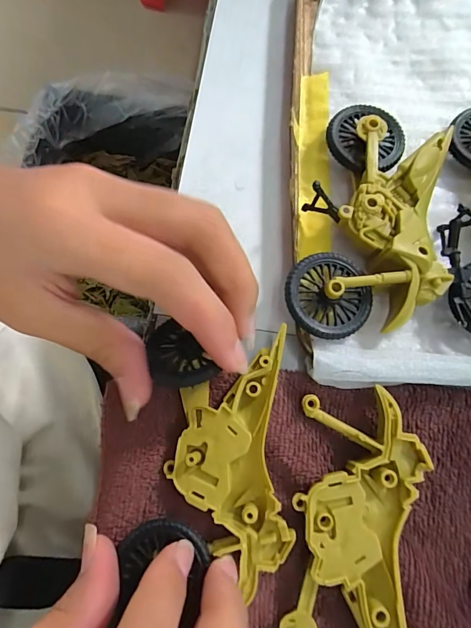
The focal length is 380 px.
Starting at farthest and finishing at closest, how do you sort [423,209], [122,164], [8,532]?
[122,164], [8,532], [423,209]

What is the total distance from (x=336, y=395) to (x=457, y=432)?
55 mm

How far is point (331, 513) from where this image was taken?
0.148 meters

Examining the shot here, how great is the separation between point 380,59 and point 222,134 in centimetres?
9.8

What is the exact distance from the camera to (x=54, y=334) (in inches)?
5.45

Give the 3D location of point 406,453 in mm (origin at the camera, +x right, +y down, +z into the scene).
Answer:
(70, 57, 155)

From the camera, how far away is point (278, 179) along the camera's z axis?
193 millimetres

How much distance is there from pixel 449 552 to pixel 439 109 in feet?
0.711

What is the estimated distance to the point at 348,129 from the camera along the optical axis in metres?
0.186

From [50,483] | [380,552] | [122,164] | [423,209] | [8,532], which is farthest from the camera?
[122,164]

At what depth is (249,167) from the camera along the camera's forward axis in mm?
198

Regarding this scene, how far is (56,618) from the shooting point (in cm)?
12.3

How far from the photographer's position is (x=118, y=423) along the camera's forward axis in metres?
0.165

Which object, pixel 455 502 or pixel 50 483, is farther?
pixel 50 483

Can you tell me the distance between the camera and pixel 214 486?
5.99 inches

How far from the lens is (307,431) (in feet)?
0.531

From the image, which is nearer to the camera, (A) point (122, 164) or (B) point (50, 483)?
(B) point (50, 483)

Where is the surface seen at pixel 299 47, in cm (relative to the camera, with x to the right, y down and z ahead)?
(3.5, -14.7, 20.9)

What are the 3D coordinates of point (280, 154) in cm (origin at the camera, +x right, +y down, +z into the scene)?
(2.4, -8.2, 19.6)

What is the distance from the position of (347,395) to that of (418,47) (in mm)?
198

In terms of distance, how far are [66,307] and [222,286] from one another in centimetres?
5.8

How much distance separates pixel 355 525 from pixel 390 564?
1.8 centimetres

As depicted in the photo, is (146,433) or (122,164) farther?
(122,164)
